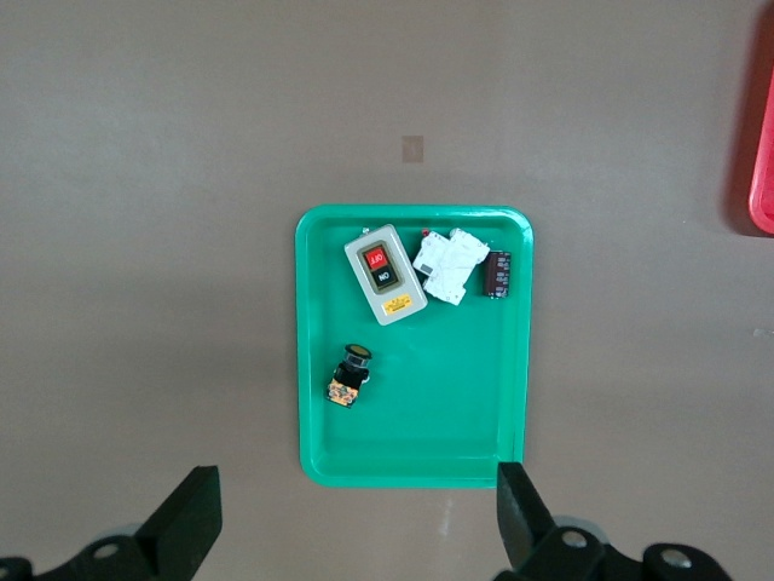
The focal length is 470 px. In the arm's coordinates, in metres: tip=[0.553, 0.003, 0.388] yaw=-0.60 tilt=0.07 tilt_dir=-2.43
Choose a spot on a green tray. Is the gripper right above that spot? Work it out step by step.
Green tray: at (439, 414)
Going straight down, the gripper lands at: (387, 304)
Error right in the picture ≈ 0.060 m
Error up in the picture ≈ -0.146 m
Picture right, in the arm's axes = (cos(yaw), sin(yaw)) = (cos(-0.60), sin(-0.60)) = (0.825, -0.565)
Picture up, in the arm's axes = (-sin(yaw), cos(yaw)) = (0.565, 0.825)
Move = error right × picture right + error up × picture up = 0.060 × (0.825, -0.565) + (-0.146) × (0.565, 0.825) = (-0.033, -0.154) m
Target = tip + move = (0.553, 0.003) + (-0.033, -0.154) = (0.520, -0.151) m
Distance to move = √((-0.033)² + (-0.154)²) = 0.157 m
Lined up (within 0.02 m)? 0.157 ≥ 0.02, so no
